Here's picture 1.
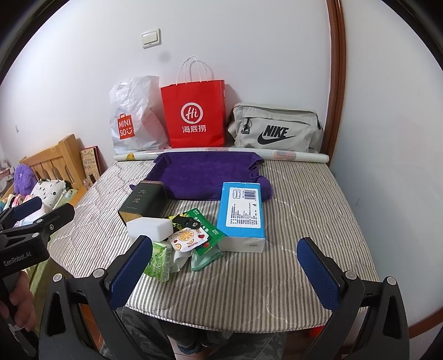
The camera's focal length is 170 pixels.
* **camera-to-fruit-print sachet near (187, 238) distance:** 28.7 cm
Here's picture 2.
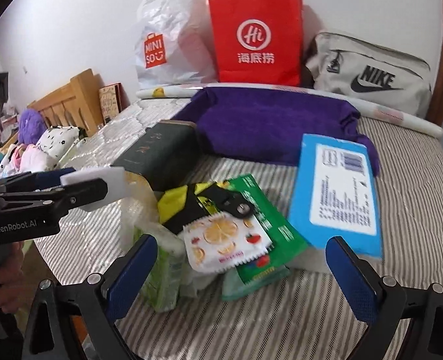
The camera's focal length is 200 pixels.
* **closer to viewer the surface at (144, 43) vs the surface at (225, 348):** The surface at (225, 348)
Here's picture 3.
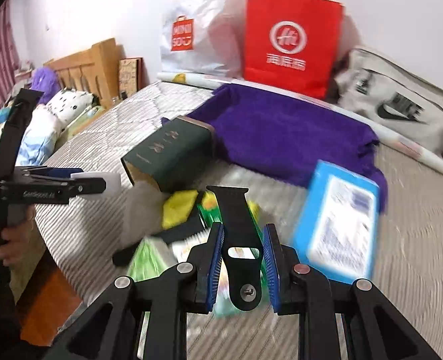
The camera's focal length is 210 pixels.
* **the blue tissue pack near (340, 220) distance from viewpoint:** 18.1 cm
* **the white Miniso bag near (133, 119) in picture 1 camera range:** 54.6 cm
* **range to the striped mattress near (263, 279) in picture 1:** 27.8 cm
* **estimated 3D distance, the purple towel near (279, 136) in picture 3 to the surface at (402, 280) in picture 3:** 31.9 cm
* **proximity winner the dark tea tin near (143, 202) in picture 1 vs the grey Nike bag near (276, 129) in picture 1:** The dark tea tin
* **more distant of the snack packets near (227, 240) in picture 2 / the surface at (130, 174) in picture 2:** The surface at (130, 174) in picture 2
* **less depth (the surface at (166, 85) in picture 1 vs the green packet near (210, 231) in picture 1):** The green packet near (210, 231) in picture 1
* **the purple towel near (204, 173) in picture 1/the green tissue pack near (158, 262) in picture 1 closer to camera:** The green tissue pack
